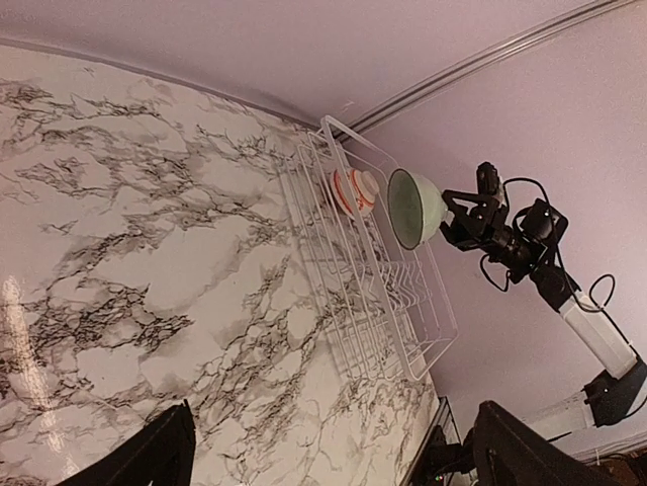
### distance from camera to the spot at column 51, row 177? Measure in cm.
22.8

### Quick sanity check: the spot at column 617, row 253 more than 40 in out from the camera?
no

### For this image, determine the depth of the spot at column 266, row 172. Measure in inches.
20.3

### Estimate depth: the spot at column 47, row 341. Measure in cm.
18.9

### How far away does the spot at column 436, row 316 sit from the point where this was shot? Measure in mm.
774

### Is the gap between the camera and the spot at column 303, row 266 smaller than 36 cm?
no

